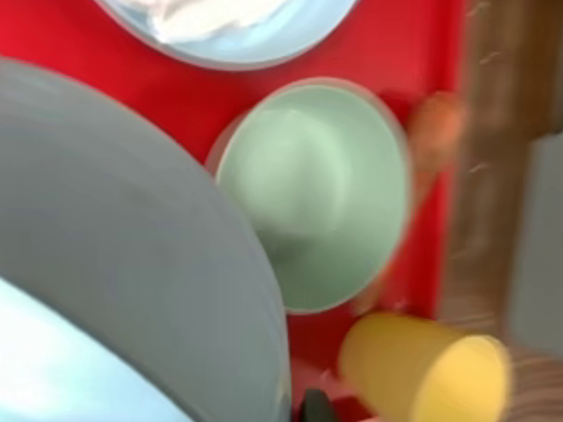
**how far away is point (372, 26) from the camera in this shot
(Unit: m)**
0.361 m.

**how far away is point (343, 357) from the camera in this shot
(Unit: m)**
0.382 m.

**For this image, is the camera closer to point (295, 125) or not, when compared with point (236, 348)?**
No.

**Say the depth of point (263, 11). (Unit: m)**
0.320 m.

